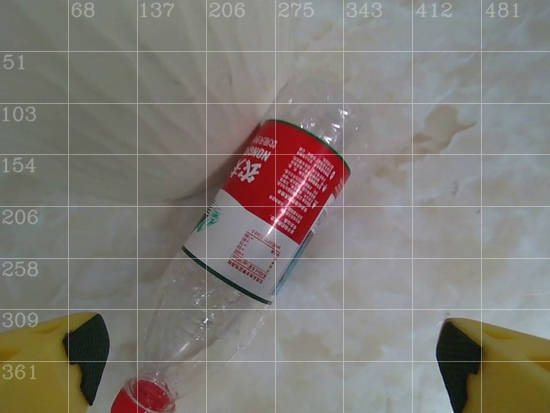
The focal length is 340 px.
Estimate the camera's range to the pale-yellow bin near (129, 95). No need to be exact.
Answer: Approximately 117 mm.
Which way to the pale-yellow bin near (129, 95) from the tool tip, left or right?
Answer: The pale-yellow bin near (129, 95)? left.
